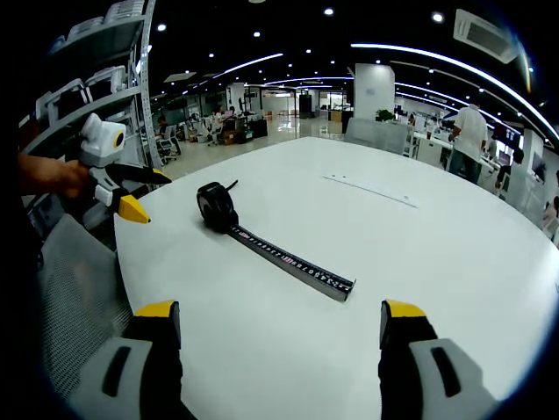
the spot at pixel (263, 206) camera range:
41.7 cm.
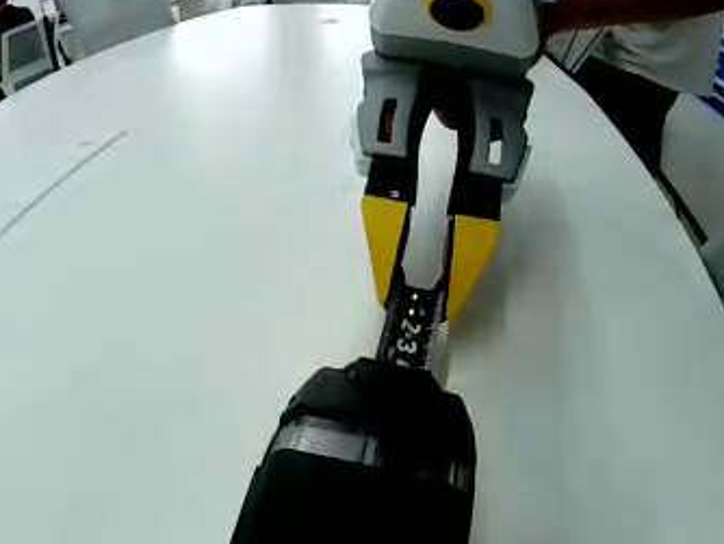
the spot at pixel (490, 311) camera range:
24.5 cm.
